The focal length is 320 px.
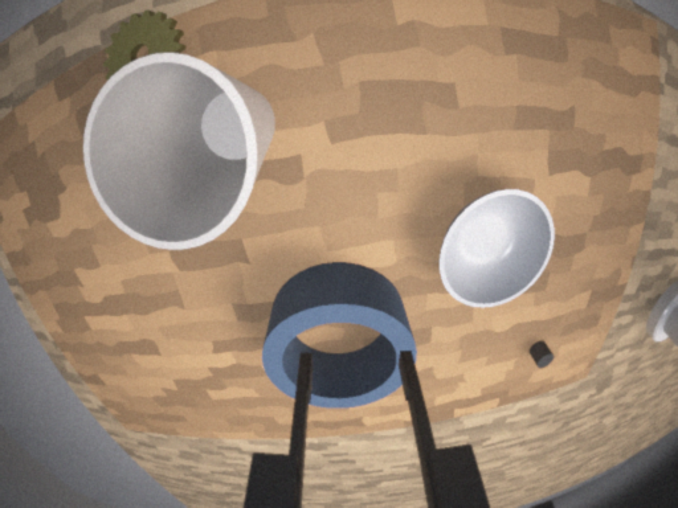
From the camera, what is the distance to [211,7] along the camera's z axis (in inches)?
5.45

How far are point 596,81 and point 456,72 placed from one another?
0.388ft

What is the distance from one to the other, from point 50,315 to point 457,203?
0.41 meters

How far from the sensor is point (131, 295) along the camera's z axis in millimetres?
232

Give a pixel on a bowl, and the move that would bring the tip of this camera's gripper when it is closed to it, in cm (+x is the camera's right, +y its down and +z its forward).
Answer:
(495, 248), offset (10.6, -5.2, 7.6)

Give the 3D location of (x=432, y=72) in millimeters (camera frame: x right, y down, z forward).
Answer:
(55, -107, 162)

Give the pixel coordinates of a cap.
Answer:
(540, 353)

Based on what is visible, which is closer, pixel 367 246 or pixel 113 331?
pixel 367 246

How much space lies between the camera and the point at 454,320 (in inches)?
9.88

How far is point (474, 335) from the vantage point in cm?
26.0

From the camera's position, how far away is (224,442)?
34.5cm

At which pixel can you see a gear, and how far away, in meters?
(139,36), 0.135 meters

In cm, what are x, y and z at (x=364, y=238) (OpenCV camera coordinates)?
(1.7, -1.0, 21.3)

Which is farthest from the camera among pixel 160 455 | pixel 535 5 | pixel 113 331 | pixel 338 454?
pixel 160 455

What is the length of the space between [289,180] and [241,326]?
127mm

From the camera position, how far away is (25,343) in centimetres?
119.6

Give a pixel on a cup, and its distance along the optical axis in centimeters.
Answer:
(175,148), 14.5 centimeters

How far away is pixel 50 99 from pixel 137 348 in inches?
9.30

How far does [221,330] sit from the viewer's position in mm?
250

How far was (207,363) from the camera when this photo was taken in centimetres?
26.9

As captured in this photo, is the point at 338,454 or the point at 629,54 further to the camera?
the point at 338,454
